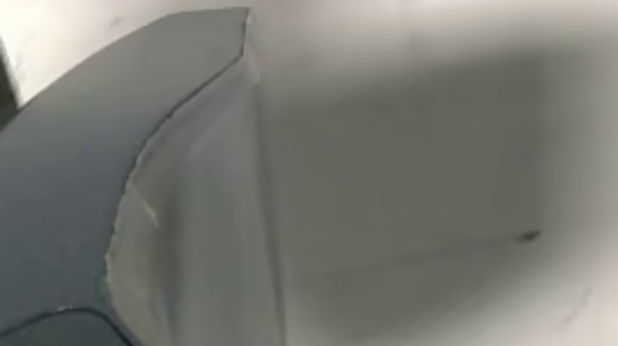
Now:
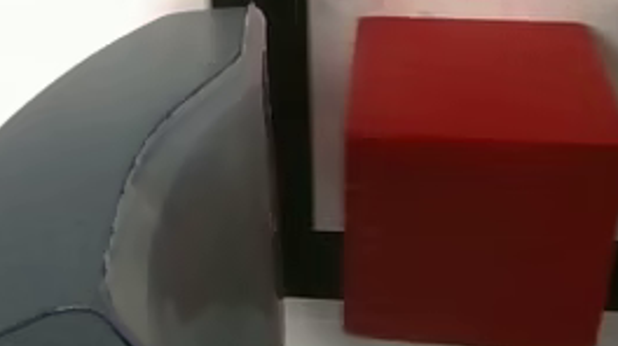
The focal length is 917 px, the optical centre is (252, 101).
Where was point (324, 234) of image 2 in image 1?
out of view
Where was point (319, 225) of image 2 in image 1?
out of view
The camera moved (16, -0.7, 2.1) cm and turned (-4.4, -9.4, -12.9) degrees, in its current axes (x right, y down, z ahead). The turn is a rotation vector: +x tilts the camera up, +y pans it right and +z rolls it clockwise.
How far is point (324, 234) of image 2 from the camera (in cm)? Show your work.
Same point in image 1: out of view, so can't triangulate
Depth ≈ 18.8 cm
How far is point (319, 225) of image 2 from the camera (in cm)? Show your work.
Same point in image 1: out of view, so can't triangulate
Depth ≈ 18.7 cm
